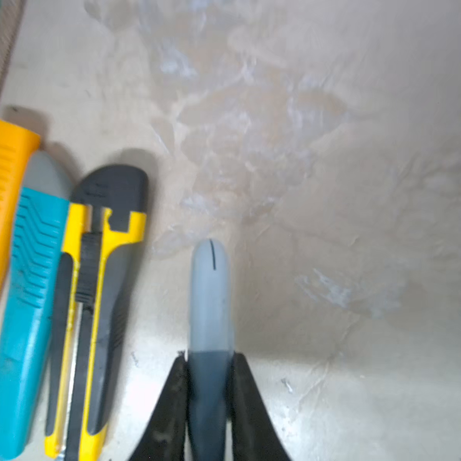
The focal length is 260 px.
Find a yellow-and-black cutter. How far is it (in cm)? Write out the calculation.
Pixel: (101, 245)
Edges: (54, 305), (126, 318)
Span in the image = √((126 − 54)² + (318 − 305)²) = 73 px
Physical span ≈ 3.7 cm
Depth = focal length × physical span ÷ span in the image = 260 × 3.7 ÷ 73 = 13.2 cm
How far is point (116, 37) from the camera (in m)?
0.149
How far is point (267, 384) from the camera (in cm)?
12.9
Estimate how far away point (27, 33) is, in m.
0.160
